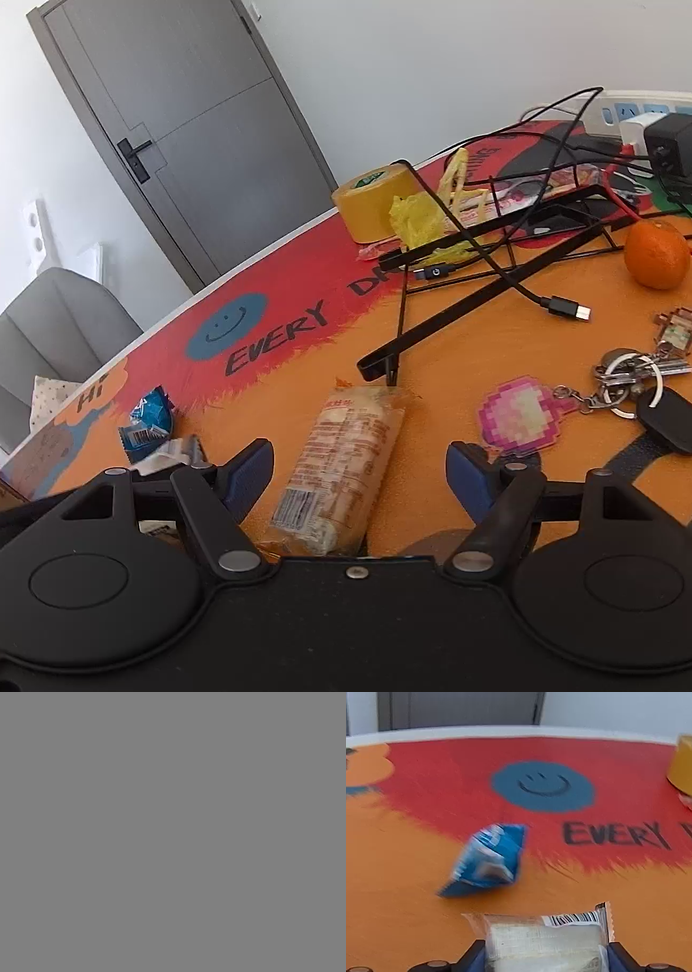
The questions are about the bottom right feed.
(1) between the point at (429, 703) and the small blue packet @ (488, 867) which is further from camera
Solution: the point at (429, 703)
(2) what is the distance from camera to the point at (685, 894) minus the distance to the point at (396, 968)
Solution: 6.7 centimeters
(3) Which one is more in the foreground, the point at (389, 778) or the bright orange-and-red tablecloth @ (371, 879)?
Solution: the bright orange-and-red tablecloth @ (371, 879)
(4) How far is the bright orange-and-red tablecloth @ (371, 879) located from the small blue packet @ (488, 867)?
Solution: 8.2 centimeters
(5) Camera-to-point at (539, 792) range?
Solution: 31.7 centimeters
